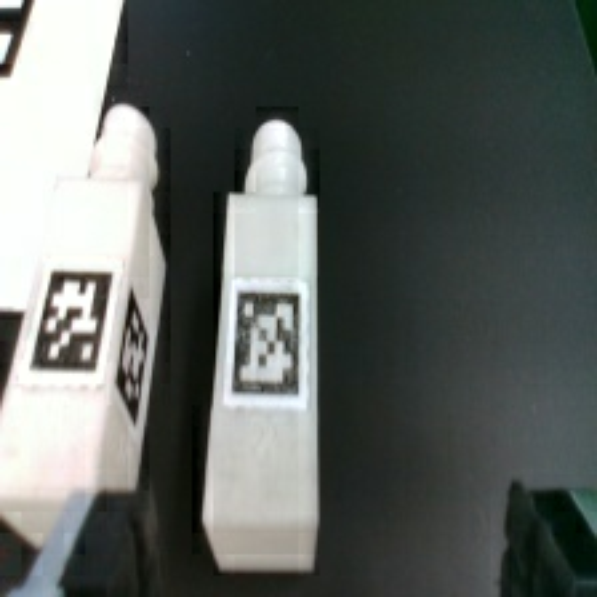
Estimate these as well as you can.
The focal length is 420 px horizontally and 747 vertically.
**Distance of the spot at pixel column 209, row 169 from the lens? Answer in a sentence.**
The spot at pixel column 209, row 169 sits 183 mm from the camera.

**What's the depth of the spot at pixel column 307, row 214 in this frame? Answer in a sentence.**
The spot at pixel column 307, row 214 lies at roughly 134 mm from the camera.

**Which lies at the greater depth: the spot at pixel column 65, row 209 or the spot at pixel column 510, row 35? Answer in a sentence.**
Depth comparison of the spot at pixel column 65, row 209 and the spot at pixel column 510, row 35: the farther is the spot at pixel column 510, row 35.

**how far is the spot at pixel column 307, row 214 from the spot at pixel column 491, row 563 in real life
Answer in a sentence.**
The spot at pixel column 307, row 214 lies at a distance from the spot at pixel column 491, row 563 of about 86 mm.

